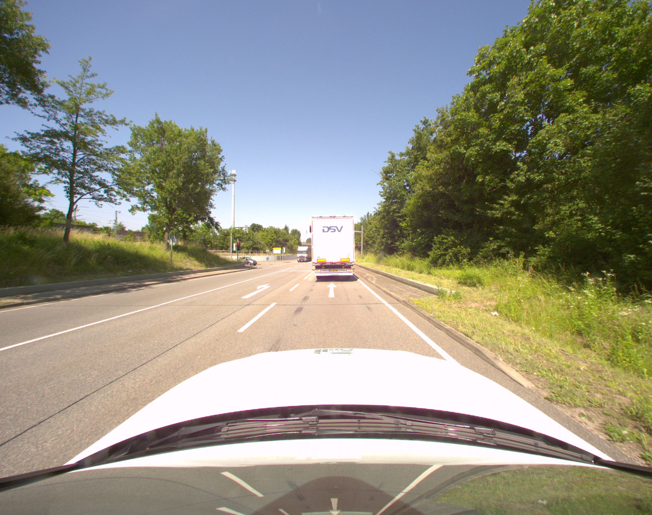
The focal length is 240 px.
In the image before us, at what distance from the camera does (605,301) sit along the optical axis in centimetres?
551

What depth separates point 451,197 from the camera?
1346 centimetres

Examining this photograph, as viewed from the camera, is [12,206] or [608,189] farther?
[12,206]

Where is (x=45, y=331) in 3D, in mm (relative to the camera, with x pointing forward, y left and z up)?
(5293, 6183, -1609)

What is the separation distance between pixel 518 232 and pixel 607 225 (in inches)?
195

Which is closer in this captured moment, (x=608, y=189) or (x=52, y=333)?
(x=52, y=333)

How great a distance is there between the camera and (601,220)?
601cm

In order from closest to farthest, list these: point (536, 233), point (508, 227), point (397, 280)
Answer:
point (536, 233) → point (508, 227) → point (397, 280)

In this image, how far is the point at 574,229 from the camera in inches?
384

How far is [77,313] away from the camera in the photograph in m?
6.89

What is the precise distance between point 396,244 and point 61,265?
78.9ft

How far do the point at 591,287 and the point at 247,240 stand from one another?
6981 centimetres

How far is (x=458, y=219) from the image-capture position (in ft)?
42.4

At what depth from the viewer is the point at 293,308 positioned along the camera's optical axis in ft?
24.1

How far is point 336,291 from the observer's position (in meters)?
11.0

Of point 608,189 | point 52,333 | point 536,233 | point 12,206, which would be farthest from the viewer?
point 12,206

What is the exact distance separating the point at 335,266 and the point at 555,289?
12518mm

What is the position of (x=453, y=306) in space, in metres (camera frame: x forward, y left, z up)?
(6.77, -3.41, -1.39)

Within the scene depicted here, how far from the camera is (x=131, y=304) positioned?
8.31 meters

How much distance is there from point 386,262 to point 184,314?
21.3 meters

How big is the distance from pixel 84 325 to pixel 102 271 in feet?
36.9

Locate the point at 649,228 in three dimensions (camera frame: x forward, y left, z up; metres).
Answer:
(5.12, -6.68, 0.56)

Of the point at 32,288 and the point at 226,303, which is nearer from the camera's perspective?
the point at 226,303
